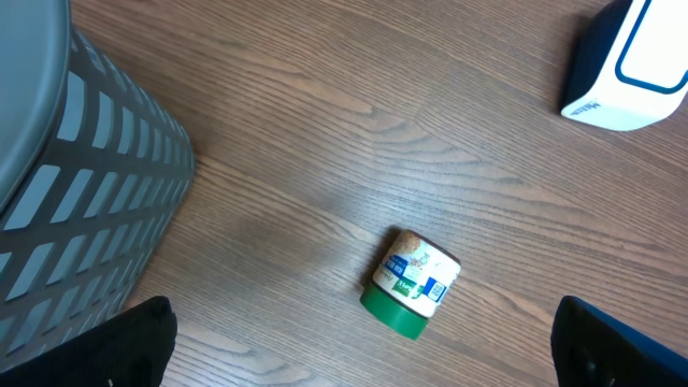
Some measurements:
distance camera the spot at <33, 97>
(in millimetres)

about 85 mm

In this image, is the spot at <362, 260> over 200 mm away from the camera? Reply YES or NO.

YES

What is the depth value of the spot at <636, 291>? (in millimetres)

about 398 mm

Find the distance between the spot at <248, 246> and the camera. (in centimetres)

about 36.1 cm

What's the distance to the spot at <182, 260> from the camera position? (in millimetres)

about 355 mm

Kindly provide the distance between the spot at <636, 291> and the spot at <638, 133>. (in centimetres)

about 18.3 cm

